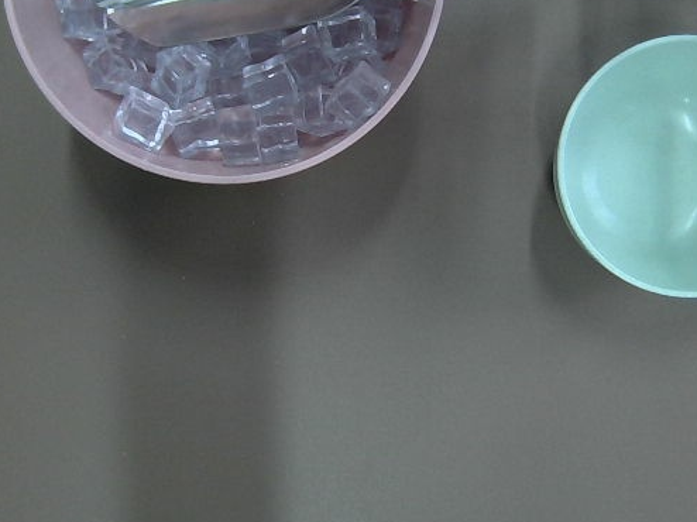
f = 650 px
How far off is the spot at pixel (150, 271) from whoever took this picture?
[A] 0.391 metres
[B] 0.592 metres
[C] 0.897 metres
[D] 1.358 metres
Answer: A
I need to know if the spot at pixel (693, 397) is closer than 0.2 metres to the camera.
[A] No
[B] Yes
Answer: A
